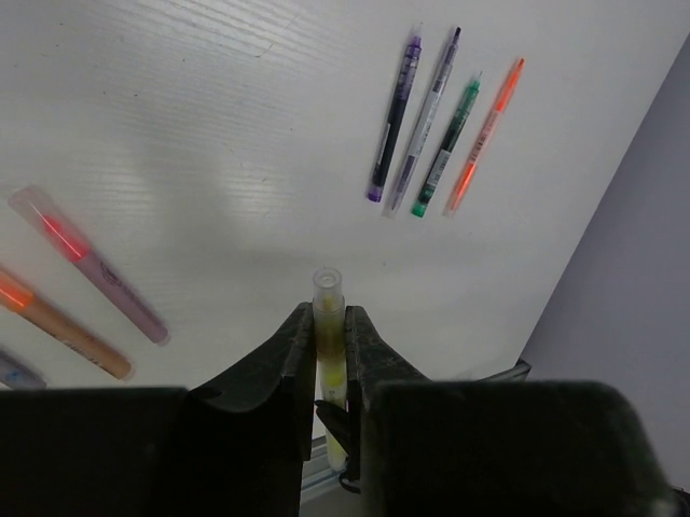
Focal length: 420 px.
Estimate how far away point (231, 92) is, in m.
0.22
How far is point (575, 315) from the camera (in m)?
0.67
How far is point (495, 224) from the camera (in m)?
0.45
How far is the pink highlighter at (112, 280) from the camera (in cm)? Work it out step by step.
Physical span ≈ 11.7 cm
Edges: (19, 191), (168, 334)
Apparent span = √((168 − 19)² + (334 − 191)²) = 207 px
Distance = focal length × physical span / apparent span = 420 × 11.7 / 207 = 23.7 cm
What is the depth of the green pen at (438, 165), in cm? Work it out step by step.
Physical span ≈ 12.0 cm
Edges: (416, 215), (478, 76)
Apparent span = √((478 − 416)² + (215 − 76)²) = 152 px
Distance = focal length × physical span / apparent span = 420 × 12.0 / 152 = 33.2 cm
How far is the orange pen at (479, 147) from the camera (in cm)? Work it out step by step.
Physical span ≈ 14.3 cm
Edges: (448, 214), (522, 58)
Apparent span = √((522 − 448)² + (214 − 58)²) = 173 px
Distance = focal length × physical span / apparent span = 420 × 14.3 / 173 = 34.7 cm
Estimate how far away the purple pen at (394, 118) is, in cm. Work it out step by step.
Physical span ≈ 11.5 cm
Edges: (373, 200), (417, 33)
Apparent span = √((417 − 373)² + (200 − 33)²) = 173 px
Distance = focal length × physical span / apparent span = 420 × 11.5 / 173 = 27.9 cm
